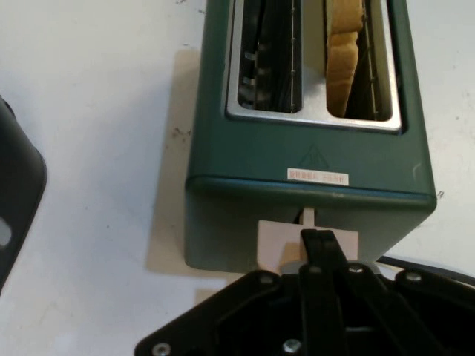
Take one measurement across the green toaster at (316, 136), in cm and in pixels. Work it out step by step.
True span ≈ 12.3 cm
Edge pixels: (193, 136), (426, 136)
Span in pixels = 426 − 193 = 233 px
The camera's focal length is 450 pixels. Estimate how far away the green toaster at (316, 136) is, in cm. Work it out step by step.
Distance from the camera = focal length × true span / span in pixels = 450 × 12.3 / 233 = 23.8 cm
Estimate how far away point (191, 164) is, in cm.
22.5
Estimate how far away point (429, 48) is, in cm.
48.3
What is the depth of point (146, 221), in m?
0.372
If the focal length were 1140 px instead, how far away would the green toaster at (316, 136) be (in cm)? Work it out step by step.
Distance from the camera = focal length × true span / span in pixels = 1140 × 12.3 / 233 = 60.2 cm
